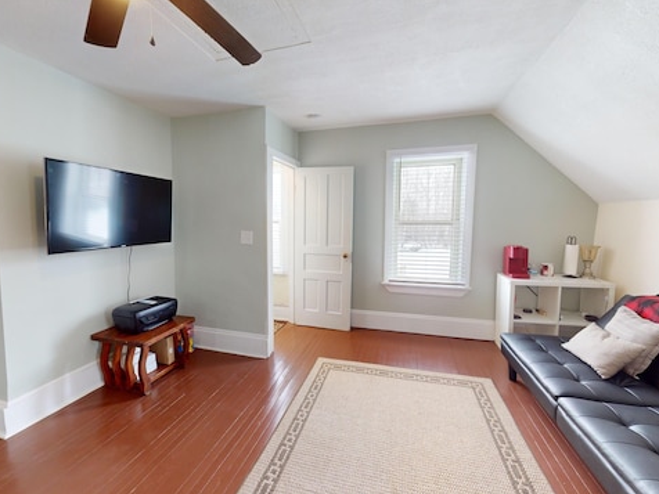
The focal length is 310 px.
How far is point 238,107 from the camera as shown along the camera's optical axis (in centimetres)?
288

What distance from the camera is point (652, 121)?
1.98 m

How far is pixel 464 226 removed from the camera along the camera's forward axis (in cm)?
357

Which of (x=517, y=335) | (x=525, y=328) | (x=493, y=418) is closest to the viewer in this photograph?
(x=493, y=418)

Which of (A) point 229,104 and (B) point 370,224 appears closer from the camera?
(A) point 229,104

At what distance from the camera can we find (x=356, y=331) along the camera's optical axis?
381 cm

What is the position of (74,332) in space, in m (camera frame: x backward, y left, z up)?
(-2.24, 1.94, -0.65)

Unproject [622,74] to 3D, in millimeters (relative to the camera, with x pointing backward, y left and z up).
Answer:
(-1817, -1626, 968)

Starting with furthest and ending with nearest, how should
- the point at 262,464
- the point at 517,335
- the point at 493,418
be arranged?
the point at 517,335
the point at 493,418
the point at 262,464

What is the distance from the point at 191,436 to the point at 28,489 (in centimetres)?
78

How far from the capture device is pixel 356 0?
1525 mm

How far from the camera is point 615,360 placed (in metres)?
2.00

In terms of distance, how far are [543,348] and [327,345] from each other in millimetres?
1915

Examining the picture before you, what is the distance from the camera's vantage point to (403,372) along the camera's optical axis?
2778 millimetres

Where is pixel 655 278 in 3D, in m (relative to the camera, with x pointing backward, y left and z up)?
(-2.59, -2.56, -0.25)

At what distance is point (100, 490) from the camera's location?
151 centimetres

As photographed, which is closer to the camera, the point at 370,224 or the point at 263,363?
the point at 263,363

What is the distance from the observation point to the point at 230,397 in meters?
2.35

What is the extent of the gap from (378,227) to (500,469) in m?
2.53

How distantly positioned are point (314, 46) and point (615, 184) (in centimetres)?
282

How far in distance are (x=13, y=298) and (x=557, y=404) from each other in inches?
131

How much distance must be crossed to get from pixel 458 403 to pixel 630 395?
949 millimetres
